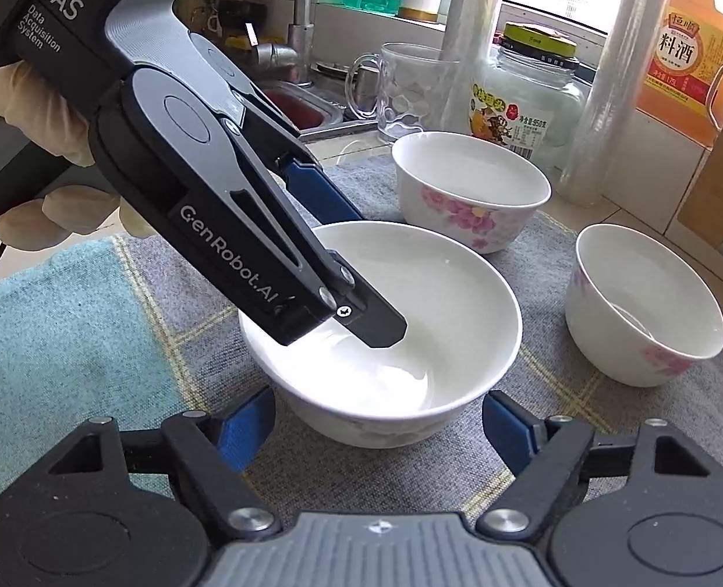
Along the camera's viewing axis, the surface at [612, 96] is 311 mm out.
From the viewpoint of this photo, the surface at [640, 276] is 242 mm away.
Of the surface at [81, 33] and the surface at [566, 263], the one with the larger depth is the surface at [566, 263].
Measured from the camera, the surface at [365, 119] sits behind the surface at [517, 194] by 144 mm.
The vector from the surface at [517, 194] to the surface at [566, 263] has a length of 62 mm.
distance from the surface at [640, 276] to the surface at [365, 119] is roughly 320 mm
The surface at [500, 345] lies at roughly 148 mm from the camera.
